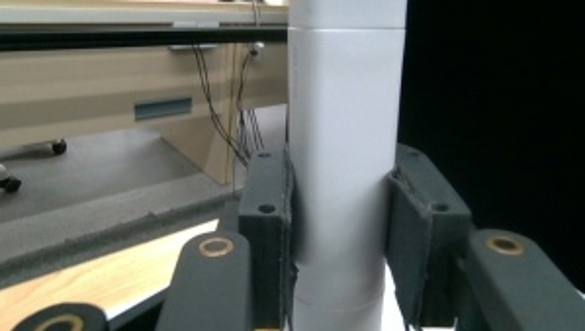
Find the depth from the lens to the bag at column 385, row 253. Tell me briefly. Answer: No bag in view, so I can't say.
